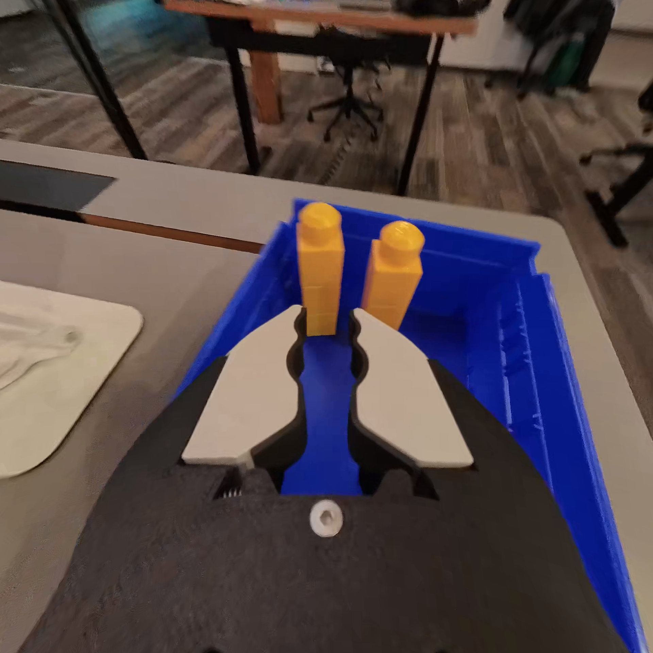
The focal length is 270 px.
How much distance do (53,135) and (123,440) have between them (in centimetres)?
310.3

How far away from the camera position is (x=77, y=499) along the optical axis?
0.673ft

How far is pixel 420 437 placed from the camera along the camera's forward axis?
6.9cm

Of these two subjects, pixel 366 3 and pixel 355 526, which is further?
pixel 366 3

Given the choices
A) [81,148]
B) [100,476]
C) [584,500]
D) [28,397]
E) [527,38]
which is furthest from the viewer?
[527,38]

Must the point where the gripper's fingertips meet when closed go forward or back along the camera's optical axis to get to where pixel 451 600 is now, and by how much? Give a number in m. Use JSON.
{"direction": "back", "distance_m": 0.104}

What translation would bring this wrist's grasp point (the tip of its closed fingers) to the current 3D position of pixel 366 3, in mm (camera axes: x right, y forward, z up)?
(163, 966, 1303)

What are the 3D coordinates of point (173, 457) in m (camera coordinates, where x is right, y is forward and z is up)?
(-0.036, 0.064, -0.031)

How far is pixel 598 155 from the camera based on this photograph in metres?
2.22

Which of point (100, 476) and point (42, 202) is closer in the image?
point (100, 476)

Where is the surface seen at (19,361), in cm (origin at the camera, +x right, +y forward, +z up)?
(-28.6, 25.6, -3.3)

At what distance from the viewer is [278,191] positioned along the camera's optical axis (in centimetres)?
43.6

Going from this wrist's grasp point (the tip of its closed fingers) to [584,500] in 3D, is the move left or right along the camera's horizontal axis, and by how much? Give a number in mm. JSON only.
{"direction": "right", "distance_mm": 124}

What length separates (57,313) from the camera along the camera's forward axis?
11.52 inches

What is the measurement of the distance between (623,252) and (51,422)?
240.6 centimetres

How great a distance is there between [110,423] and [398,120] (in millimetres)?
3097

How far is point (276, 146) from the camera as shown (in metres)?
2.15

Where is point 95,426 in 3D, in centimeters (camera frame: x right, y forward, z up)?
(-19.8, 23.5, -8.5)

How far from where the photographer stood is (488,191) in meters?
1.89

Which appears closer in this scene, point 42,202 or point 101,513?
point 101,513

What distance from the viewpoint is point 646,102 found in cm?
176.4

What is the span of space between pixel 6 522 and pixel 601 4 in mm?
4439

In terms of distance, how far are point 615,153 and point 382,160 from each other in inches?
69.51

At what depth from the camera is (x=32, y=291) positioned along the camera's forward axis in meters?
0.31

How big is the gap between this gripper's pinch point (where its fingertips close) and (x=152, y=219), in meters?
0.38

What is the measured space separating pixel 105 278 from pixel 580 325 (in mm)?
549

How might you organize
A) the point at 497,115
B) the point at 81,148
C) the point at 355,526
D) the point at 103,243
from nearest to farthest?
the point at 355,526, the point at 103,243, the point at 81,148, the point at 497,115
